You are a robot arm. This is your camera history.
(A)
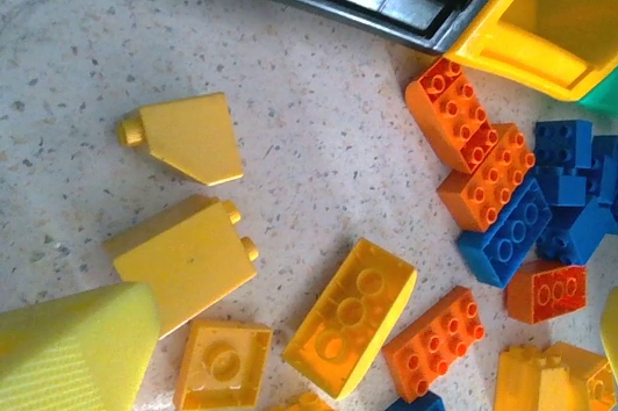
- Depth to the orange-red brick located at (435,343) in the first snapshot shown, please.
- approximately 0.246 m
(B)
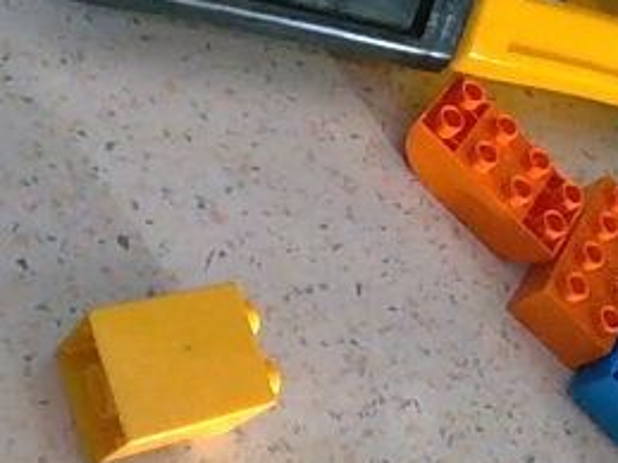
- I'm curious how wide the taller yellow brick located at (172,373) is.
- approximately 0.033 m
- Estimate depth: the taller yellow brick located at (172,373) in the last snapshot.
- approximately 0.211 m
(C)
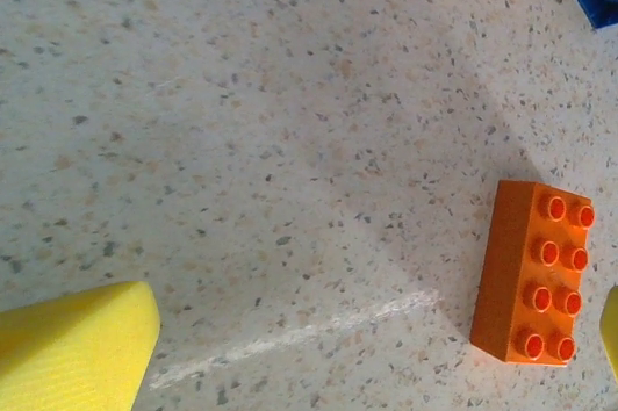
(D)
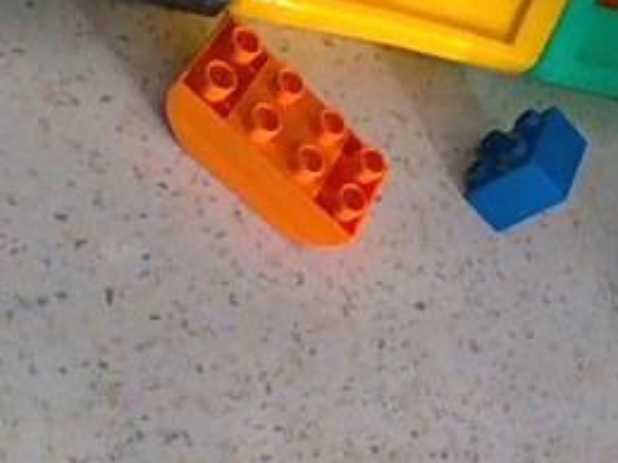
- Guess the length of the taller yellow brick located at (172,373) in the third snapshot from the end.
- approximately 0.049 m
